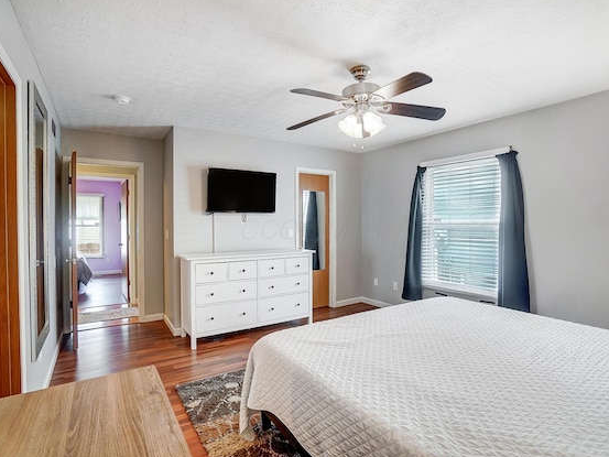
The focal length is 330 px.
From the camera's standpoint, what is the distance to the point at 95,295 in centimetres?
584

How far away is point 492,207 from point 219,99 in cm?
295

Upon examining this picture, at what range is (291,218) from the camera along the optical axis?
4493mm

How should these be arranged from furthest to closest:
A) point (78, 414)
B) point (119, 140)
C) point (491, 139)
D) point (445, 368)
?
point (119, 140), point (491, 139), point (445, 368), point (78, 414)

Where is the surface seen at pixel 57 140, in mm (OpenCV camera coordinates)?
(-2568, -918, 3470)

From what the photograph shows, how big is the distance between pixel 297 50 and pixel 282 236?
268 centimetres

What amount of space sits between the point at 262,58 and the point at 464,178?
8.79ft

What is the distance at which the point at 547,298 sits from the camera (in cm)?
302

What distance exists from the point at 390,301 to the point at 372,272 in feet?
1.66

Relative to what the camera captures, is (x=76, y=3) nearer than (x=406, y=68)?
Yes

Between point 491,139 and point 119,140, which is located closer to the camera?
point 491,139

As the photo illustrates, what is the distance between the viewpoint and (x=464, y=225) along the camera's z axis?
374 centimetres

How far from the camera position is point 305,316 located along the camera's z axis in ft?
13.5

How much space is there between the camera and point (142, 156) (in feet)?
13.7

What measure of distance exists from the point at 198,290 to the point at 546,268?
11.0 feet

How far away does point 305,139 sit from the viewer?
4282mm

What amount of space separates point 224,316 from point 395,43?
2.93m

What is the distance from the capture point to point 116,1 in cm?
164

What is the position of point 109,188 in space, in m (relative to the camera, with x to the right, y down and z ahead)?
(-4.88, -0.99, 8.32)

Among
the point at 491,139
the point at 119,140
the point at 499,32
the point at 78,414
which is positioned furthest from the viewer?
the point at 119,140

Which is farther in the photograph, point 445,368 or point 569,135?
point 569,135

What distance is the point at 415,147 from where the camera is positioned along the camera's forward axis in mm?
4238

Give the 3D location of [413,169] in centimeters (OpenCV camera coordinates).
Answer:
(143, -78, 426)
